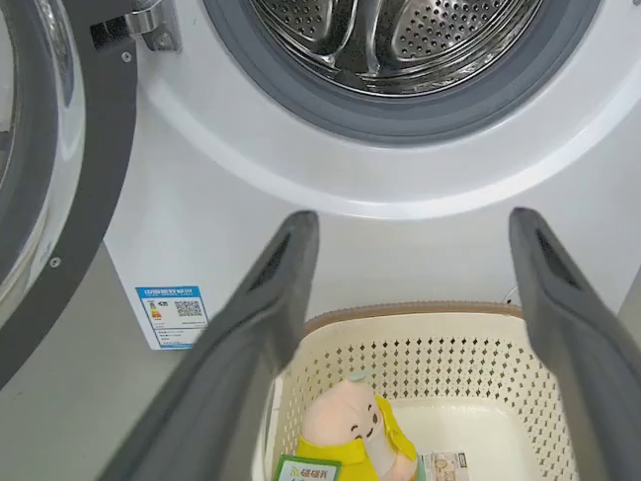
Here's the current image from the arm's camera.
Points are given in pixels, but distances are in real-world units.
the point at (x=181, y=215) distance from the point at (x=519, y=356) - 15.5 in
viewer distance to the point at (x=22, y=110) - 12.5 in
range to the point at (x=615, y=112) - 16.1 in
